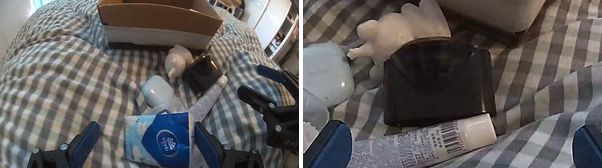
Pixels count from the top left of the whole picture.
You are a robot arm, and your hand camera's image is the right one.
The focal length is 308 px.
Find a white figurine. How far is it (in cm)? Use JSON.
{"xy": [404, 30], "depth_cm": 22.1}
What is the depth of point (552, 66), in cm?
20.8
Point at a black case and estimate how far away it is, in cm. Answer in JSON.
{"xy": [439, 84], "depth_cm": 18.9}
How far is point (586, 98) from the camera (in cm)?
17.3
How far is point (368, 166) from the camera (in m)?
0.178
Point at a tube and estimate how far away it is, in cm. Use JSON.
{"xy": [413, 149], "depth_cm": 17.7}
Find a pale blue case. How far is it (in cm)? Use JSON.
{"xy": [319, 72], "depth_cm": 20.6}
